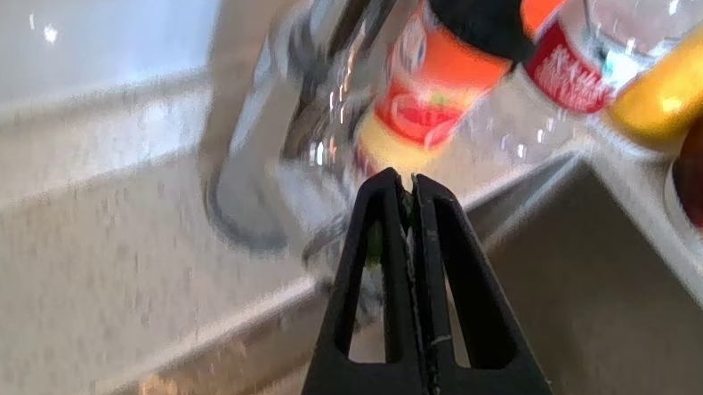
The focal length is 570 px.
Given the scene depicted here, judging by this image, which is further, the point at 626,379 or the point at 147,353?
the point at 626,379

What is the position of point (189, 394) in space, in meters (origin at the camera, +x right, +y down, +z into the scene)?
(-0.083, 0.101, 0.291)

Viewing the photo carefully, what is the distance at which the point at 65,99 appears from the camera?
220 millimetres

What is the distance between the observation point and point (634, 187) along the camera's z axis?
0.394m

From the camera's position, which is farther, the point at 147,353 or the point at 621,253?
the point at 621,253

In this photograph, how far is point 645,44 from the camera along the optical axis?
0.896 ft

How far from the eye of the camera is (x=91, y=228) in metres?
0.246

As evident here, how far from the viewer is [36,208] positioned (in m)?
0.239

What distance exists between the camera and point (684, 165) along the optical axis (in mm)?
386

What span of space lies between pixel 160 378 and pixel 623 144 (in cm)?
33.4

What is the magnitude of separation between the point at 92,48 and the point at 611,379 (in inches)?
17.31

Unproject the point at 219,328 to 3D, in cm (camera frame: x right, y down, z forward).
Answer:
(-5.7, 5.7, 24.6)

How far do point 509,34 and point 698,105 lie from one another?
0.225 meters

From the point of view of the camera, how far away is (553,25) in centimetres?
28.8

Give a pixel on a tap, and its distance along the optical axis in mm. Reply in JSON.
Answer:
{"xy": [332, 28], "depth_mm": 185}

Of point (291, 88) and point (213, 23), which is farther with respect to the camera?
point (213, 23)

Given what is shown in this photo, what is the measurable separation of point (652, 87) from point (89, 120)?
1.140ft

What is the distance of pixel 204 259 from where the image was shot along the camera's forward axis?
10.19 inches
